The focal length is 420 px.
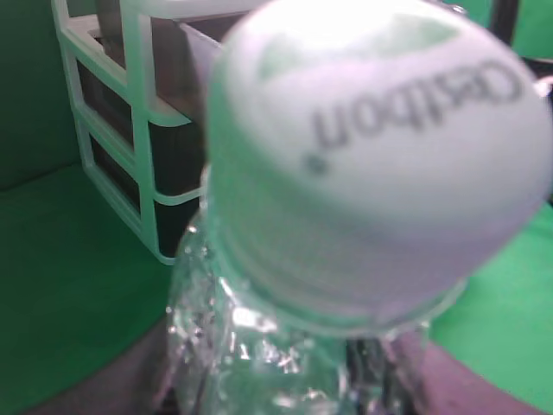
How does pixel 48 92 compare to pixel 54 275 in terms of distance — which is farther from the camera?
pixel 48 92

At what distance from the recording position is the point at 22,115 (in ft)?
1.687

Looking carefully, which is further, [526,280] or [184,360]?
[526,280]

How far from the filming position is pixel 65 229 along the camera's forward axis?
0.512 meters

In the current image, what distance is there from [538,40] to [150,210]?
22.08 inches

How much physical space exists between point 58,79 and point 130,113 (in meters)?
0.174

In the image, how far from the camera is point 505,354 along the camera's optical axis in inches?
17.88

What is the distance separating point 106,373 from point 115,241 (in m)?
0.469

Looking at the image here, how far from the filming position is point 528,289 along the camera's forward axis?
52.8 cm

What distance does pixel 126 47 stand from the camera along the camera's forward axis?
36.1cm

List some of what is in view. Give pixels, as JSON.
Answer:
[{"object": "water bottle", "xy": [259, 346]}]

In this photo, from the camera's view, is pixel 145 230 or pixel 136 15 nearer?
pixel 136 15

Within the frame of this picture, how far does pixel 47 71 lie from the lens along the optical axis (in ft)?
1.671

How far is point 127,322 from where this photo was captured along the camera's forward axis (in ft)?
1.411

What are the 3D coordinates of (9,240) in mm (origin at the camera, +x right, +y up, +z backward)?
(-303, -54, -486)

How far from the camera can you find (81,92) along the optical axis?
524 millimetres

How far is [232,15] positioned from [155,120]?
0.112m

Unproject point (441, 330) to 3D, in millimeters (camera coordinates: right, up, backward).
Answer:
(180, -150, -468)
